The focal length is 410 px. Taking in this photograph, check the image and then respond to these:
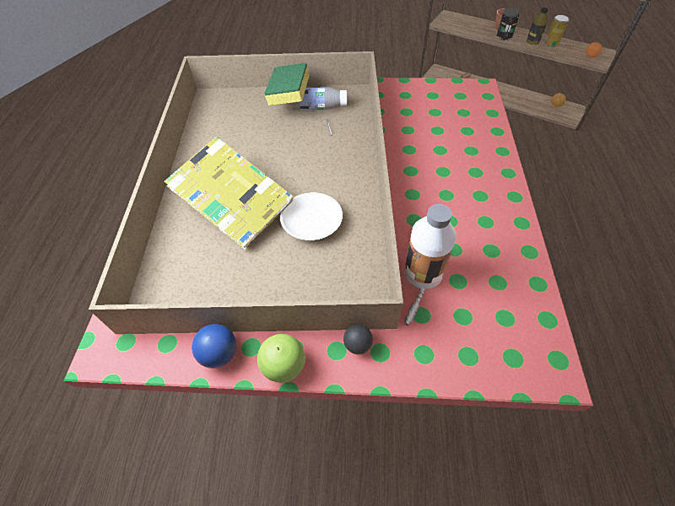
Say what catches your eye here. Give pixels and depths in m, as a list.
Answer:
- bottle (430,248): 0.540 m
- ball (358,339): 0.534 m
- book (229,191): 0.670 m

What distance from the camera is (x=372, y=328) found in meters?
0.580

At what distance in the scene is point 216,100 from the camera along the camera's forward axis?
90.1cm

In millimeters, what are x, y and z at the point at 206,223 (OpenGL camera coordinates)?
(-222, 49, -698)

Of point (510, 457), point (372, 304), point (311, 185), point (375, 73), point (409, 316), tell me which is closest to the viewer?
point (372, 304)

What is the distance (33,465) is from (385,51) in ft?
8.780

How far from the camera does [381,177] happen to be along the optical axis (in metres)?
0.695

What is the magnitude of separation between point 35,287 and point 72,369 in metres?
1.392

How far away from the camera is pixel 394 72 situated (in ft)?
8.197

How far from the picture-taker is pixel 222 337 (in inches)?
20.64

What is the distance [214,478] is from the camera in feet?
4.099

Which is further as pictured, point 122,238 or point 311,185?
point 311,185

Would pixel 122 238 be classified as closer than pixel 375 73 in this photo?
Yes

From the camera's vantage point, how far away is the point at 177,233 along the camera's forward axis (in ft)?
2.255

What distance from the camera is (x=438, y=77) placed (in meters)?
2.435

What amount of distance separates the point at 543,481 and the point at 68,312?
5.731 feet

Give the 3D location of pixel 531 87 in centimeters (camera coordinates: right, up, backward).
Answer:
(112.1, 95.5, -237.9)

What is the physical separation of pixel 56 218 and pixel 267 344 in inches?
71.54
